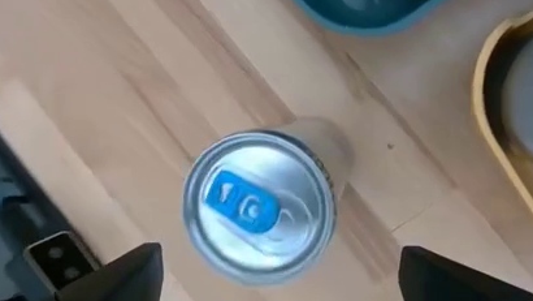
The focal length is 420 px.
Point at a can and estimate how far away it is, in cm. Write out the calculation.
Location: (269, 175)
Edges: (190, 174), (336, 217)
Size in the image = √((336 - 190)² + (217 - 174)²) = 152 px
True size ≈ 5.0 cm
Depth = focal length · true size / size in the image = 420 · 5.0 / 152 = 13.8 cm
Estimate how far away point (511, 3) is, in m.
0.220
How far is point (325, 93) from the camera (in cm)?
25.5
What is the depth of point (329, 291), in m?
0.277
